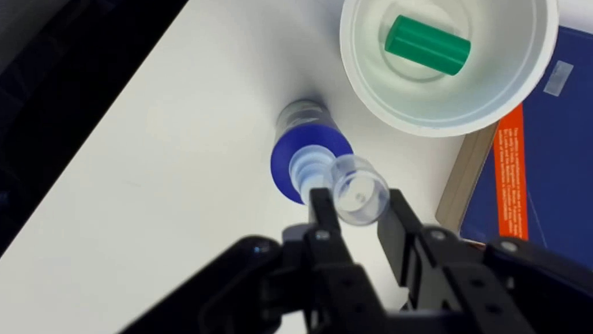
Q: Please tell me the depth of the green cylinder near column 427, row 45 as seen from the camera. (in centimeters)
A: 33.8 centimeters, roughly.
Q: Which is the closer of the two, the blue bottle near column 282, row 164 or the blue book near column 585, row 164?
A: The blue bottle, I think.
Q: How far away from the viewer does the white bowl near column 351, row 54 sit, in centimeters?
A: The depth is 31.8 centimeters.
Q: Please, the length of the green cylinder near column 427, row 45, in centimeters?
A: It measures roughly 6.6 centimeters.
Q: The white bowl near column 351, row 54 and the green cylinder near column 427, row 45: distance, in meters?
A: Approximately 0.068 meters.
